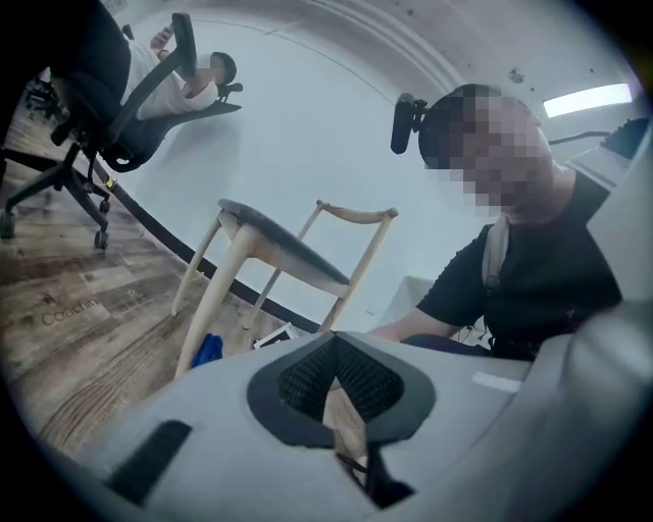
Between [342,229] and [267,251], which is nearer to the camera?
[267,251]

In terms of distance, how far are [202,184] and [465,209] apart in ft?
8.459

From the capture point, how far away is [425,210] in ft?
4.143

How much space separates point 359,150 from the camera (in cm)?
102.3

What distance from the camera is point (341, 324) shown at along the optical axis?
3.543 feet

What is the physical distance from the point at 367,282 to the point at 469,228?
1648mm

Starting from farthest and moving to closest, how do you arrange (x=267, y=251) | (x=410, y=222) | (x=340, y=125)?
(x=410, y=222) → (x=340, y=125) → (x=267, y=251)

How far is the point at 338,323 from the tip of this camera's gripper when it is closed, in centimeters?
104.8

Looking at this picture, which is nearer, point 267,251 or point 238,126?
point 267,251

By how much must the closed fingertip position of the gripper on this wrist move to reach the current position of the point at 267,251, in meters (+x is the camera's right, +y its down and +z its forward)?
(-0.099, -0.066, 0.105)

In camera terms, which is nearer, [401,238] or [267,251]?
[267,251]

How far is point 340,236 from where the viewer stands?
3.363 ft

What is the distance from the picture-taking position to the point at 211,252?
0.776 metres

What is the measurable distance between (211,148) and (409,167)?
154.3cm

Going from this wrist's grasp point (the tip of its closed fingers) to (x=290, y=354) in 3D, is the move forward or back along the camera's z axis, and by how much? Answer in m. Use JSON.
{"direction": "back", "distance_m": 0.032}

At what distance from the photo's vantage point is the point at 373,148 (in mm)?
1058

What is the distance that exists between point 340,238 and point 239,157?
840 millimetres

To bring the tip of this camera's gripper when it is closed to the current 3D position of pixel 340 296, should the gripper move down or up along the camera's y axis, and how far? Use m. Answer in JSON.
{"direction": "down", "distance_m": 0.043}

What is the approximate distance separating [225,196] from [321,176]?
616mm

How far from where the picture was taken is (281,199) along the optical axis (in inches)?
34.98

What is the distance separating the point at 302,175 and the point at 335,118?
586 mm

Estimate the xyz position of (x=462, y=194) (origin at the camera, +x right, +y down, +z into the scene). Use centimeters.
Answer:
(163.2, -81.3, 147.5)

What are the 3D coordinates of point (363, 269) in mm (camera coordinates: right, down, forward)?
(95, 28, 434)

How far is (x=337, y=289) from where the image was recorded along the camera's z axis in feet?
1.248

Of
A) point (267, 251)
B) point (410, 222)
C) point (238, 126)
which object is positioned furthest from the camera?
point (410, 222)

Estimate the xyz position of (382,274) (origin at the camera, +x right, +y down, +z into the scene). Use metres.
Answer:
(0.398, 0.115, 1.151)

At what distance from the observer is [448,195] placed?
137.6 centimetres
